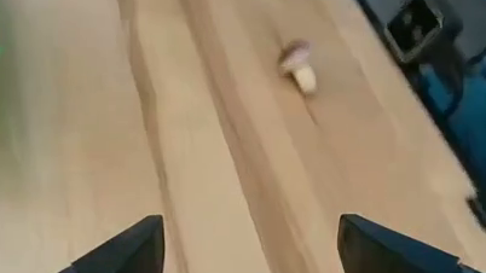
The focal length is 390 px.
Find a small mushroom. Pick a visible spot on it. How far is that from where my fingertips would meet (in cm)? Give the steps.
Where the fingertips would meet: pixel (252, 240), depth: about 11.0 cm
Small mushroom: pixel (294, 58), depth: about 27.0 cm
Ahead = object depth - fingertip depth = 27.0 - 11.0 = 16.0 cm
Right of the fingertips: about 4.4 cm
Down from the fingertips: about -9.7 cm
Straight-line distance = sqrt(ahead^2 + right^2 + down^2) = sqrt(16.0^2 + 4.4^2 + (-9.7)^2) = 19.2 cm
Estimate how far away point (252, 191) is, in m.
0.23
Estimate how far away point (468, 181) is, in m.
0.29
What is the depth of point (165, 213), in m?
0.20
